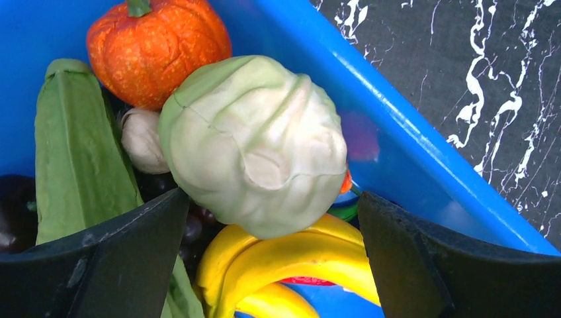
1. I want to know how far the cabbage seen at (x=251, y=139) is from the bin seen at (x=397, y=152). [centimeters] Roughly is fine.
9
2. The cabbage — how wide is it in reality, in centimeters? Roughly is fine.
9
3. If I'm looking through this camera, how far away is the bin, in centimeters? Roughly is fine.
16
